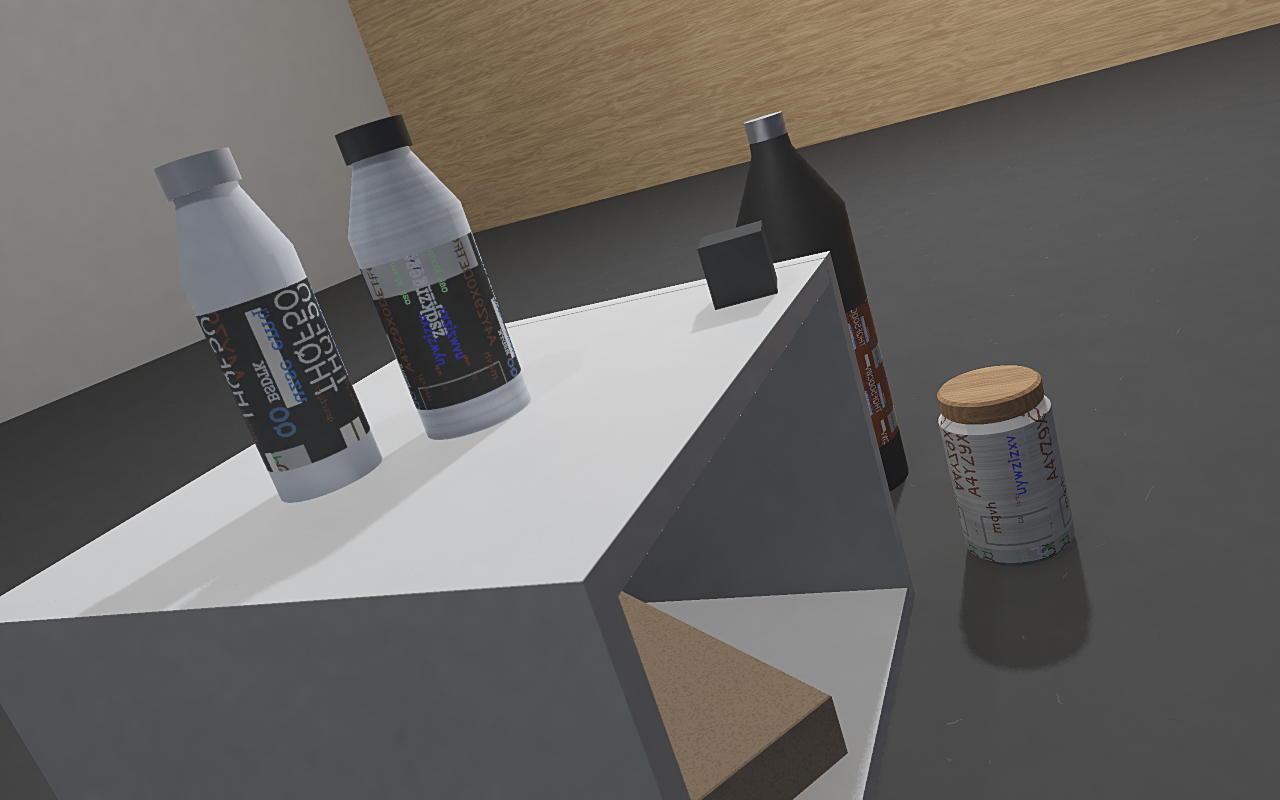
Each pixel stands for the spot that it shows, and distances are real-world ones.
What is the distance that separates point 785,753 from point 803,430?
20.3cm

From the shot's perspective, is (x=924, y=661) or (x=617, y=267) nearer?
(x=924, y=661)

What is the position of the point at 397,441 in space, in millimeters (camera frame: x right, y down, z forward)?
(-115, 20, 444)

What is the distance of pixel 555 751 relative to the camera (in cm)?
27.9

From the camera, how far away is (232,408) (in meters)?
2.077

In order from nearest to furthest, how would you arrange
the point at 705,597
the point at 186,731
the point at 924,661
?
the point at 186,731, the point at 924,661, the point at 705,597

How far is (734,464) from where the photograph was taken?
2.001 ft

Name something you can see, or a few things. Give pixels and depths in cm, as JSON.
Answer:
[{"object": "cube", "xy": [738, 265], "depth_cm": 48.7}, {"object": "bottle", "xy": [429, 285], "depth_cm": 39.7}]

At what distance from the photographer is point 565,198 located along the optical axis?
4.398 m

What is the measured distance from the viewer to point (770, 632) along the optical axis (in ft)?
1.965

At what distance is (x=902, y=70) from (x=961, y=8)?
28.0 cm

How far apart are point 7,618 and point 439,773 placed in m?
0.200

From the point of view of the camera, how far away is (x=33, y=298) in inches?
131.17

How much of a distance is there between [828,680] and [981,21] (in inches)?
126.85

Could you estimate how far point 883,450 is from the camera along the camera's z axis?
0.751 metres

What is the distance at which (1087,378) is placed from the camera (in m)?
0.848

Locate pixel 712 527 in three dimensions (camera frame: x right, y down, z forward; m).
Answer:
(0.049, 0.087, 0.636)

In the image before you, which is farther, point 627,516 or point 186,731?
point 186,731
